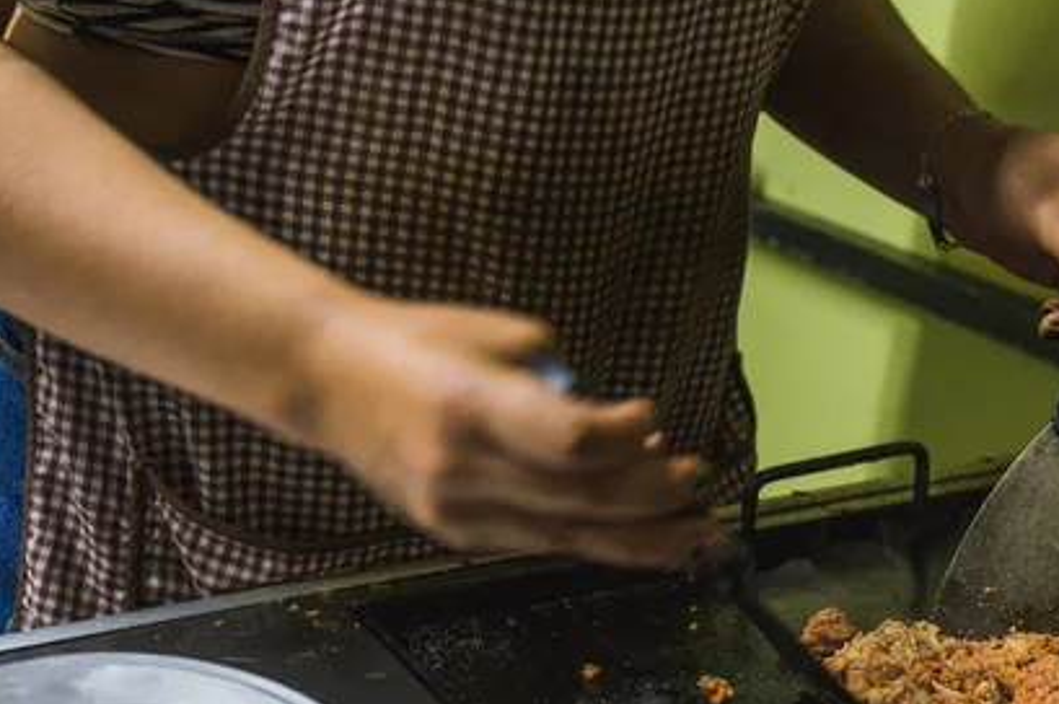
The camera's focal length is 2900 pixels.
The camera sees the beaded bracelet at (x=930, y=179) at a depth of 1.41 m.
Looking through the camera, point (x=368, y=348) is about 0.97 m away.
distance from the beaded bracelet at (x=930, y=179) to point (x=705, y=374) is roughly 0.15 m
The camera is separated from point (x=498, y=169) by 1.26 m.
